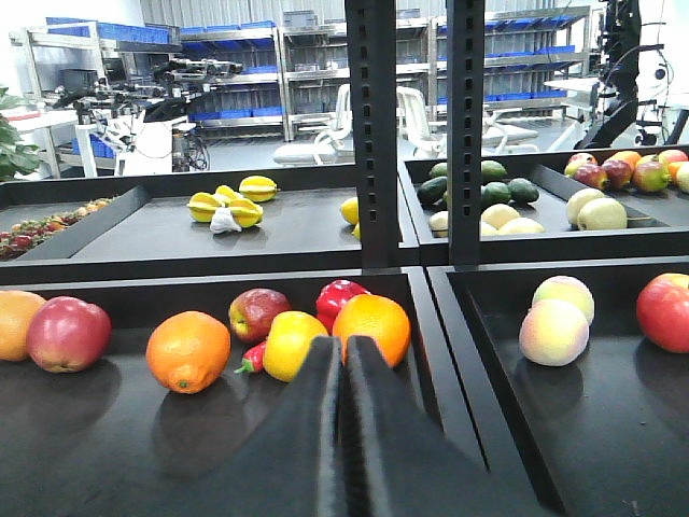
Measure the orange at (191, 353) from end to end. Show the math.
Physical size ≈ 9.0 cm
Endpoints: (161, 323), (216, 378)
Apparent size = √((216 - 161)² + (378 - 323)²) = 78 px
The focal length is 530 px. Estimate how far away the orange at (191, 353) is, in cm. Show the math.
Depth = focal length × physical size / apparent size = 530 × 9.0 / 78 = 61.2 cm
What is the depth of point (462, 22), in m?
0.668
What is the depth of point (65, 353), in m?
0.641
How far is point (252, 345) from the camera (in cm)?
70.2
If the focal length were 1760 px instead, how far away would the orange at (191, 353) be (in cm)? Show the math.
Depth = focal length × physical size / apparent size = 1760 × 9.0 / 78 = 203.1 cm
